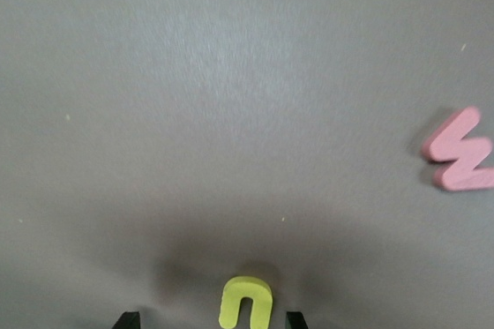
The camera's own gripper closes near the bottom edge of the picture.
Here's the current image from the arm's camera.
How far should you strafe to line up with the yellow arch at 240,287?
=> Maybe 1.3 cm right.
